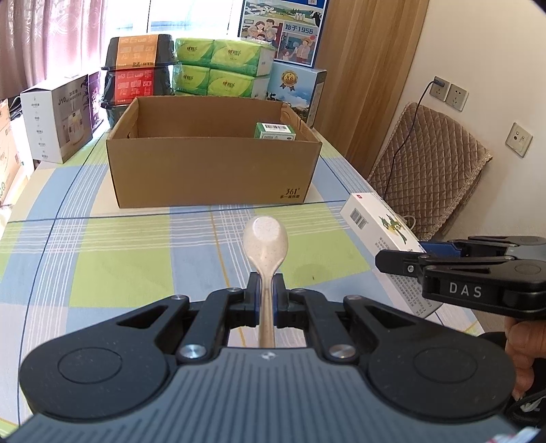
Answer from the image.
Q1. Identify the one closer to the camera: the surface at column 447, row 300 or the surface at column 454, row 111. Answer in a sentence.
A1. It's the surface at column 447, row 300.

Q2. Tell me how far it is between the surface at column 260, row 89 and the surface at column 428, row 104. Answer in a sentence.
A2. I get 703 mm.

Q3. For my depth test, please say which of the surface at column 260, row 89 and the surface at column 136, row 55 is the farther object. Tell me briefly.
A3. the surface at column 260, row 89

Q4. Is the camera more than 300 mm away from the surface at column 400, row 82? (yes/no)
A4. yes

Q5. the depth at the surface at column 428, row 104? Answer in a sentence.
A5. That's 802 mm.

